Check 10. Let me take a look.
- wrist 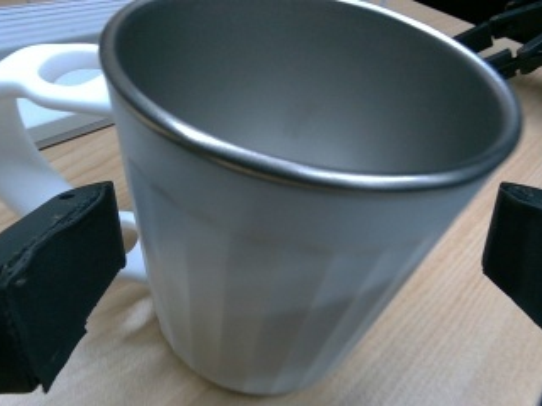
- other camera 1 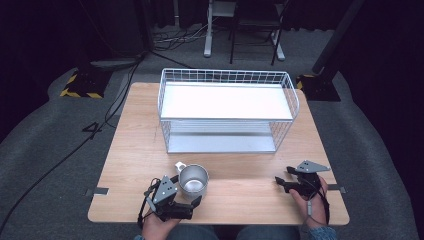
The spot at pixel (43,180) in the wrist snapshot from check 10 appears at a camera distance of 4 in.
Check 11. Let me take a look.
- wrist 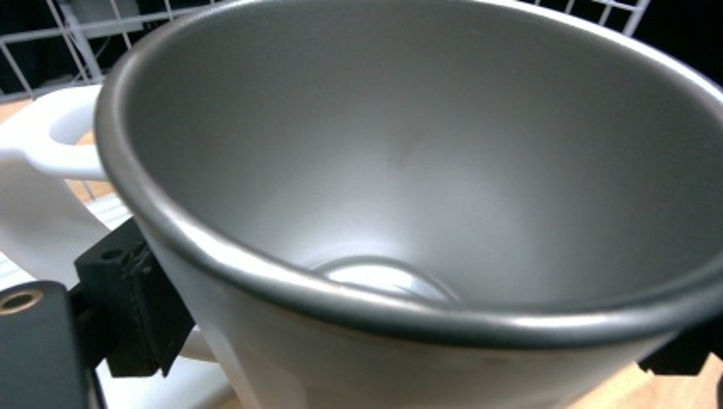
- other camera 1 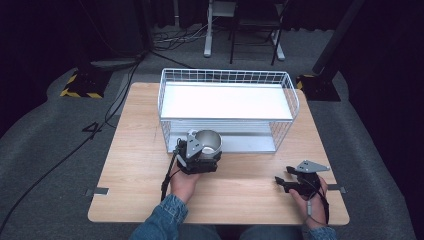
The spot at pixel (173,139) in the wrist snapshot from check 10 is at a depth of 2 in.
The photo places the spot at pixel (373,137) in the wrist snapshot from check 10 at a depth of 5 in.
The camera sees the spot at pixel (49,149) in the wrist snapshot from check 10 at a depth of 8 in.
